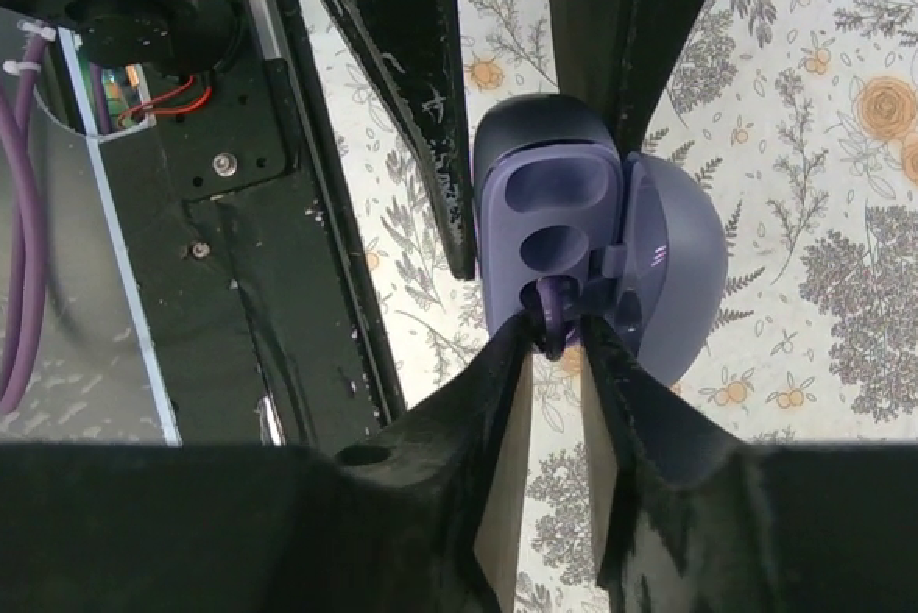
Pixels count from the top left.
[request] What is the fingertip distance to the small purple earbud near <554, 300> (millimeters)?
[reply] approximately 11 millimeters
